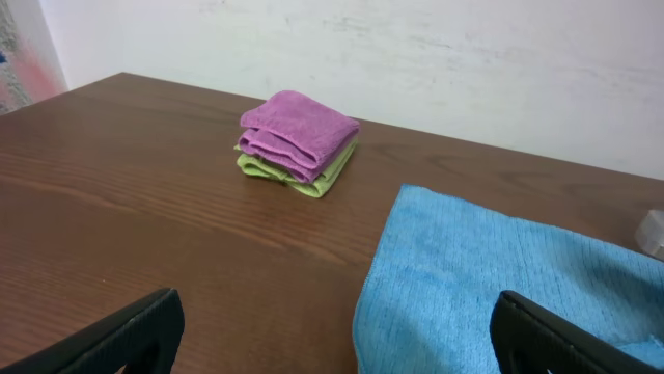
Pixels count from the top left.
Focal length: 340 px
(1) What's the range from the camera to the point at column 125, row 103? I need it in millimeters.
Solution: 554 mm
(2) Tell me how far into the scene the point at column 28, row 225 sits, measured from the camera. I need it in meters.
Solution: 0.313 m
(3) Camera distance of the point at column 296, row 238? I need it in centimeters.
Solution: 34.4 cm
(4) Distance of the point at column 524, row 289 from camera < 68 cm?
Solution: Yes
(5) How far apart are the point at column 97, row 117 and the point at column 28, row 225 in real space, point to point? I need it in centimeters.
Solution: 24.5 cm
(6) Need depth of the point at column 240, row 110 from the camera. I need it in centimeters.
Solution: 58.2 cm
